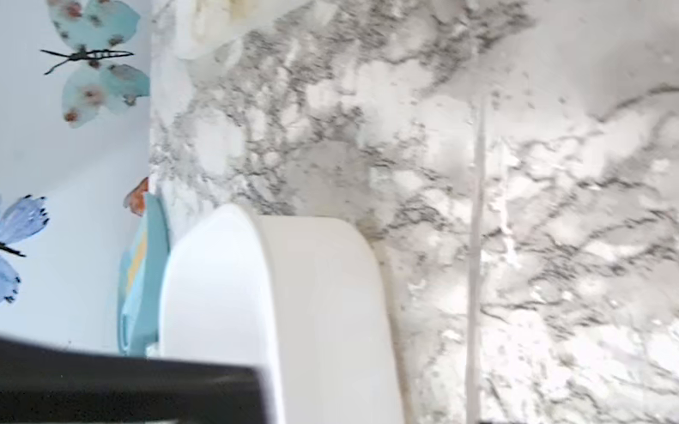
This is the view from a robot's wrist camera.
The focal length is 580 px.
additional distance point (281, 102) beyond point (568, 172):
0.20 metres.
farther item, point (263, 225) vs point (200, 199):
Point (200, 199).
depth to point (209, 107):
0.51 metres.
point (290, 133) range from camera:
0.38 metres.
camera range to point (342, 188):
0.33 metres.
